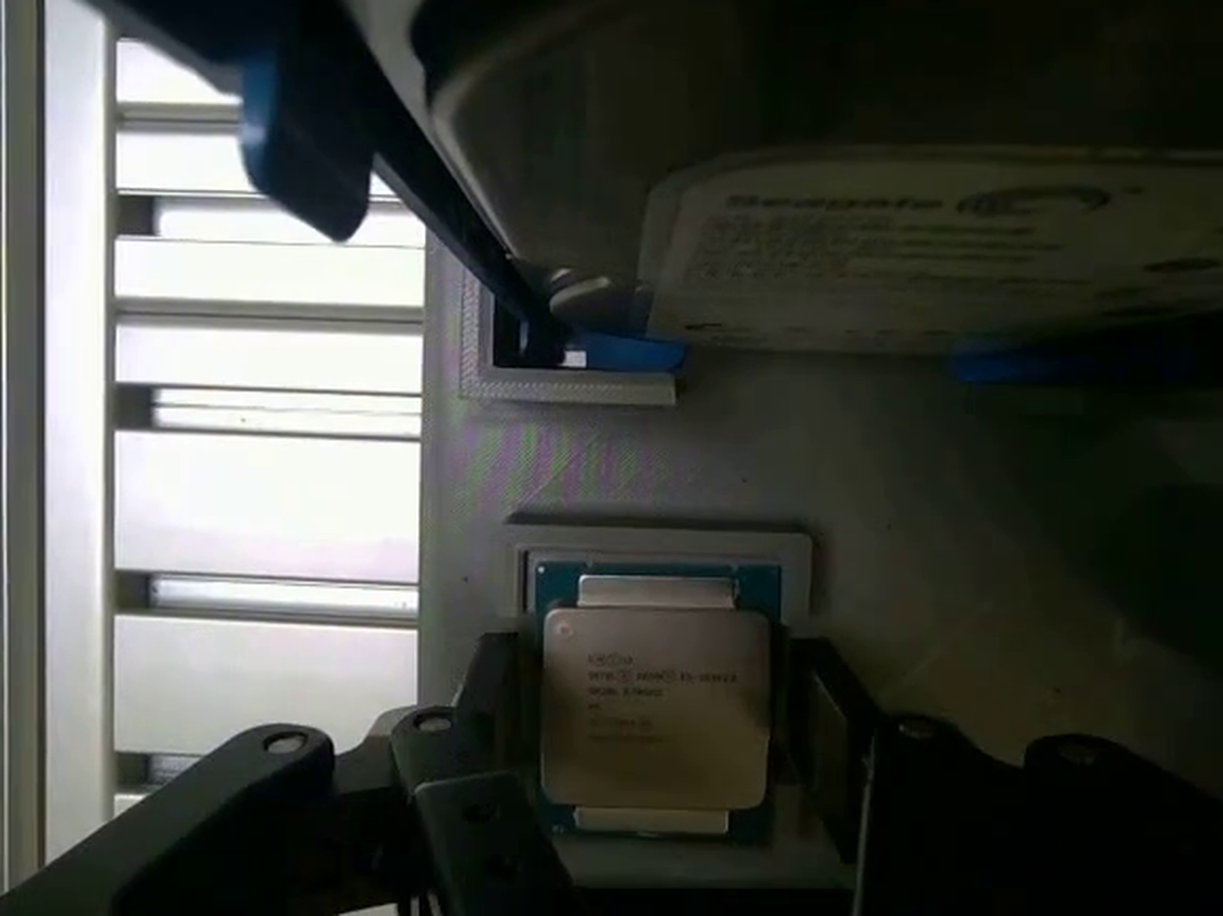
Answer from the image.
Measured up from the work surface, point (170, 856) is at 10 cm.
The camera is 17 cm above the work surface.
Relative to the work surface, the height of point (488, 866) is 10 cm.
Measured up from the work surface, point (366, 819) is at 8 cm.
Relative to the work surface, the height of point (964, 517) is 0 cm.
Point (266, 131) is 13 cm above the work surface.
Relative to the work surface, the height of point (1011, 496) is 0 cm.
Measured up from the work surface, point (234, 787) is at 9 cm.
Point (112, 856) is 10 cm above the work surface.
